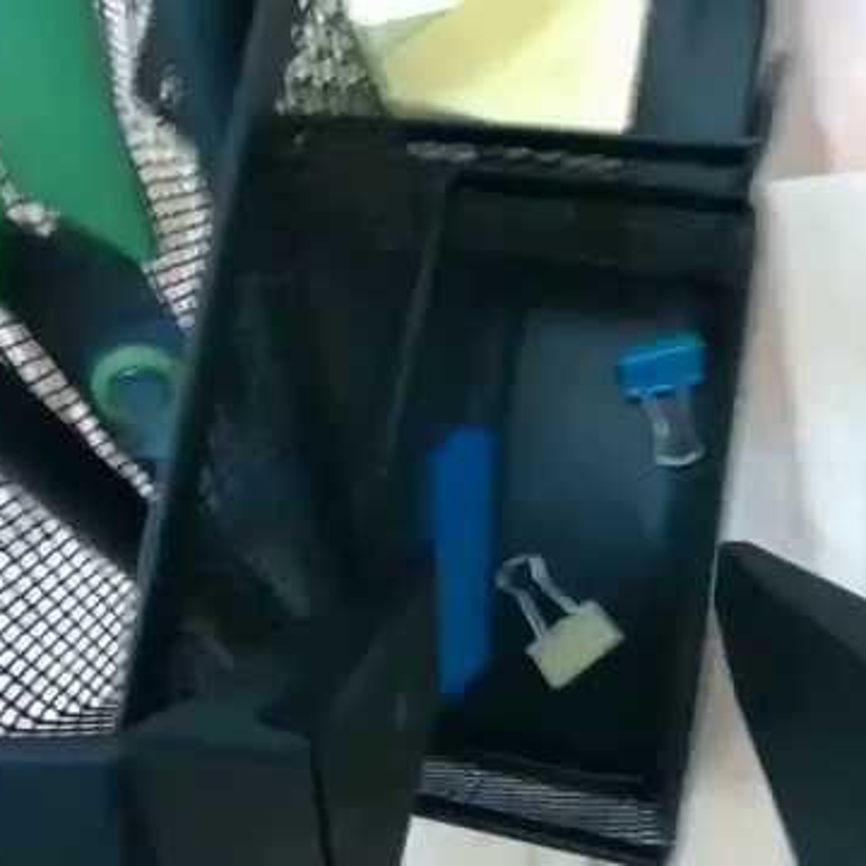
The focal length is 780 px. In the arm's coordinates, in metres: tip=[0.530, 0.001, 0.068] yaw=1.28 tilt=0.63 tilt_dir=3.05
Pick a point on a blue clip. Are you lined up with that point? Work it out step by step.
Blue clip: at (660, 383)
Spot straight below the gripper: (595, 597)
Offset right in the picture ≈ 0.015 m
Offset up in the picture ≈ 0.041 m
Picture right, in the arm's axes = (cos(yaw), sin(yaw)) = (cos(1.28), sin(1.28)) = (0.287, 0.958)
Picture up, in the arm's axes = (-sin(yaw), cos(yaw)) = (-0.958, 0.287)
Move = offset right · picture right + offset up · picture up = 0.015 · (0.287, 0.958) + 0.041 · (-0.958, 0.287) = (-0.035, 0.026) m
Goal = tip + move = (0.530, 0.001) + (-0.035, 0.026) = (0.495, 0.027) m
Length of the move = √((-0.035)² + 0.026²) = 0.044 m
Lined up (within 0.02 m)? 0.044 ≥ 0.02, so no
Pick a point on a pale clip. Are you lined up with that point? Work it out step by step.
Pale clip: at (554, 631)
Spot straight below the gripper: (595, 597)
Offset right in the picture ≈ -0.007 m
Offset up in the picture ≈ -0.006 m
Picture right, in the arm's axes = (cos(yaw), sin(yaw)) = (cos(1.28), sin(1.28)) = (0.287, 0.958)
Picture up, in the arm's axes = (-sin(yaw), cos(yaw)) = (-0.958, 0.287)
Move = offset right · picture right + offset up · picture up = -0.007 · (0.287, 0.958) + (-0.006) · (-0.958, 0.287) = (0.004, -0.008) m
Goal = tip + move = (0.530, 0.001) + (0.004, -0.008) = (0.534, -0.007) m
Length of the move = √(0.004² + (-0.008)²) = 0.009 m
Lined up (within 0.02 m)? 0.009 < 0.02, so yes
